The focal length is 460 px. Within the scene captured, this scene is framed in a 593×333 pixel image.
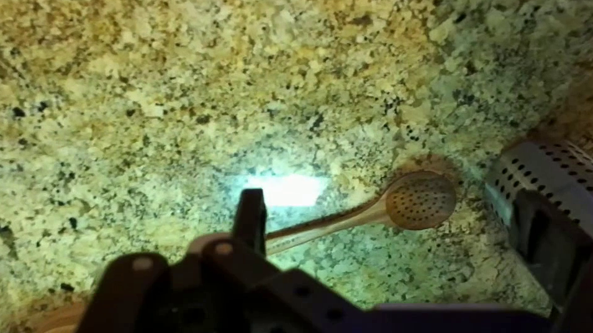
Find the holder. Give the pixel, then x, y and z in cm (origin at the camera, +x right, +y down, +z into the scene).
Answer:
[575,182], at (25.6, 1.4, 41.2)

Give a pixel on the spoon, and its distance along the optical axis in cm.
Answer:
(352, 219), 55.3 cm

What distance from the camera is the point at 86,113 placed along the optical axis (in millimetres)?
504

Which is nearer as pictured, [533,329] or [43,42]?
[533,329]

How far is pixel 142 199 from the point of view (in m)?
0.55

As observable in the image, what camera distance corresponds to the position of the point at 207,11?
456 mm

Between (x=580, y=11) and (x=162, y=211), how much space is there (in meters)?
0.50

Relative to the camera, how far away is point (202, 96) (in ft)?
1.62

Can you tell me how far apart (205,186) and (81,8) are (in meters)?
0.23

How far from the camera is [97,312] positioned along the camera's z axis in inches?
3.64

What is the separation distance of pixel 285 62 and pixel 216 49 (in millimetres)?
73

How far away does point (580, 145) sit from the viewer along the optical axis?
0.51 metres

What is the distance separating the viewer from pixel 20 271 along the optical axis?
1.973 ft

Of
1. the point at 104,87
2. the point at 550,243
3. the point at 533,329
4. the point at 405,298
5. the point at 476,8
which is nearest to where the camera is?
the point at 533,329

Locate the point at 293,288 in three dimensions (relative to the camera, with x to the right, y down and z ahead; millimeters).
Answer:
(-1, 25, 93)

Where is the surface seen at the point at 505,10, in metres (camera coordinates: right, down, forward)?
(0.207, -0.155, 0.450)

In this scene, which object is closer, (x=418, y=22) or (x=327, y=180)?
(x=418, y=22)

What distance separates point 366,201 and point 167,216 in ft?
0.80

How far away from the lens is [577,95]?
48.6 cm
